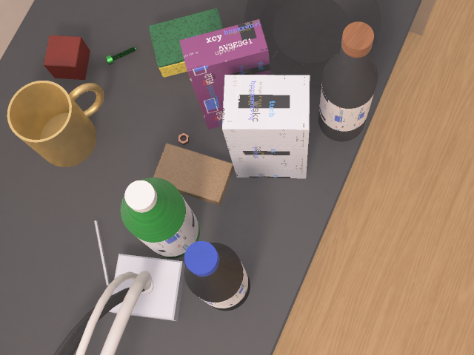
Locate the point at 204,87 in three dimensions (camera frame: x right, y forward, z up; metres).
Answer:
(-0.037, 0.748, 0.101)

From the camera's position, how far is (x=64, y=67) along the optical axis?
2.865ft

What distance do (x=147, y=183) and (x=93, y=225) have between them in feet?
0.726

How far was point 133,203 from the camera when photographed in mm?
656

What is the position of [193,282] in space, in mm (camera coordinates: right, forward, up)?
(-43, 660, -104)

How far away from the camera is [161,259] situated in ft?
2.638

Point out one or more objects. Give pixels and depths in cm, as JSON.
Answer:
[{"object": "box", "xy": [195, 173], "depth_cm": 83.8}]

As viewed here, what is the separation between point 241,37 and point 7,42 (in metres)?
0.728

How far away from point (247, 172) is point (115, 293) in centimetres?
21.6

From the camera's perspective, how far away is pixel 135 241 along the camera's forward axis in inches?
33.16

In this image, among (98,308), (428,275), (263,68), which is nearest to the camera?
(98,308)

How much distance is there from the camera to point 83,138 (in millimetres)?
838

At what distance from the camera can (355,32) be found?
0.643 metres

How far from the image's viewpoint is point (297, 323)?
5.098ft

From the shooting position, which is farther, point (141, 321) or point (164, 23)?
point (164, 23)

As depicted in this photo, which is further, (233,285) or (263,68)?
(263,68)

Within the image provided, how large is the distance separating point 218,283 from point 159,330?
0.195m

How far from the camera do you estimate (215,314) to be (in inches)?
31.87
